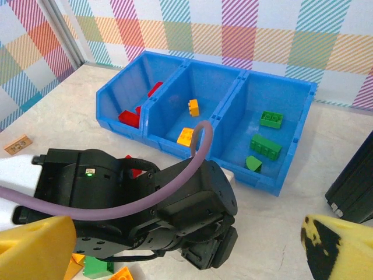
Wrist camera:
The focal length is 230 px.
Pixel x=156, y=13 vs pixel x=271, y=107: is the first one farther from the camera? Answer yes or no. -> yes
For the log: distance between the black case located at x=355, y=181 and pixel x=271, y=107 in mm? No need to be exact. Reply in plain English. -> Best guess: 270 mm.
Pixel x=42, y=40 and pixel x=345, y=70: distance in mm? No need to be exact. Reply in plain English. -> 931 mm or so.
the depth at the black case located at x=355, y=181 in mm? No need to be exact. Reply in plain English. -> 325 mm, roughly.
